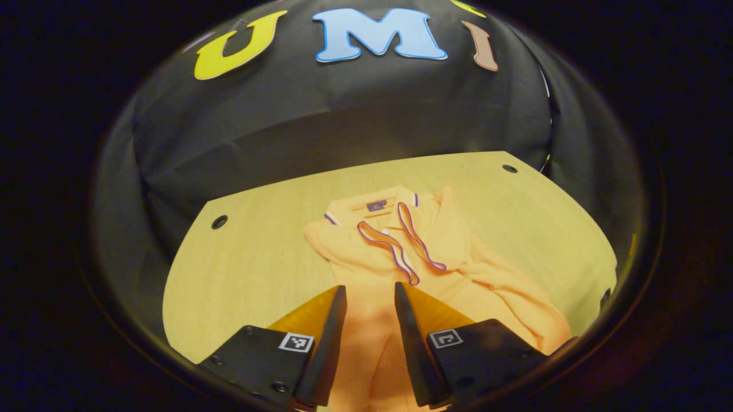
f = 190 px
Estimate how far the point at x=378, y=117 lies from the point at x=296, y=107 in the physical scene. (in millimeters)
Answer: about 244 millimetres
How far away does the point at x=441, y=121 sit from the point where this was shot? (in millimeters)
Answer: about 516 millimetres
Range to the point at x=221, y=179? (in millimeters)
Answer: about 476 millimetres
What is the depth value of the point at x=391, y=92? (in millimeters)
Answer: about 436 millimetres
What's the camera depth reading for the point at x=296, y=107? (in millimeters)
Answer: about 414 millimetres
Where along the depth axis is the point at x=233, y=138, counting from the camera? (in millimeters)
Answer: about 414 millimetres
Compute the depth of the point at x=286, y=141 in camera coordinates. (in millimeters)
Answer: about 470 millimetres
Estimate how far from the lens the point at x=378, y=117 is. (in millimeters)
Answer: about 485 millimetres
